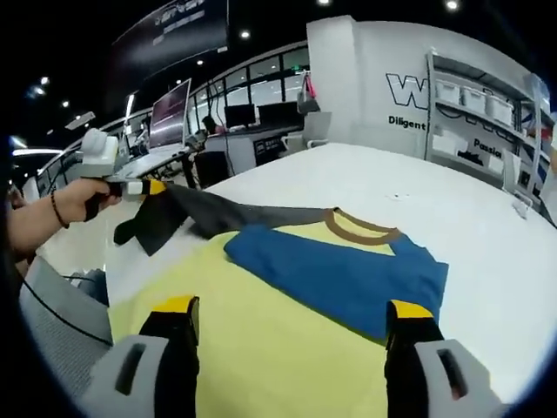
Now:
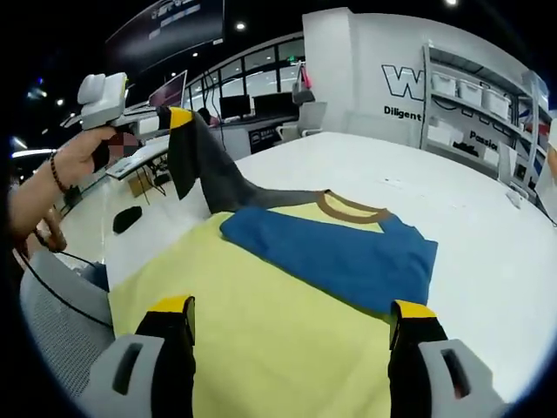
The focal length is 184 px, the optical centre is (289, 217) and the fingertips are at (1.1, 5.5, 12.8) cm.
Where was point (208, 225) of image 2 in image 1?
[211, 245]
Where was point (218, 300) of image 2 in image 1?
[221, 322]
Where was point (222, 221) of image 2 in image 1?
[226, 241]
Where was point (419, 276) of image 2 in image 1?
[431, 299]
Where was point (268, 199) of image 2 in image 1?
[274, 218]
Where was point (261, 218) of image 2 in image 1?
[267, 238]
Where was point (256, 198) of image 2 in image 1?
[260, 217]
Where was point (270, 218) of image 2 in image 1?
[276, 238]
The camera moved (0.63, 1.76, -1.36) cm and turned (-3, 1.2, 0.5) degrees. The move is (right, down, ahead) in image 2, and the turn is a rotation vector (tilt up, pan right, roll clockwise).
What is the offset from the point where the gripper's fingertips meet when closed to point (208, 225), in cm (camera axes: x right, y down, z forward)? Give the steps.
In image 1: (211, 245)
Lens distortion: too large to triangulate
Depth by eye ~ 29.0 cm
Right of the camera ~ -13.7 cm
Down from the camera ~ 1.4 cm
From the fingertips = (right, down, depth) - fingertips = (-13.7, 1.4, 29.0) - (1.1, 5.5, 12.8) = (-14.8, -4.1, 16.2) cm
Between the fingers? no
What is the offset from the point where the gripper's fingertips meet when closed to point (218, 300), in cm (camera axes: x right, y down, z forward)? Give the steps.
In image 1: (221, 322)
Lens distortion: too large to triangulate
Depth by eye ~ 18.4 cm
Right of the camera ~ -8.0 cm
Down from the camera ~ 9.4 cm
From the fingertips = (right, down, depth) - fingertips = (-8.0, 9.4, 18.4) - (1.1, 5.5, 12.8) = (-9.1, 3.9, 5.6) cm
Between the fingers? no
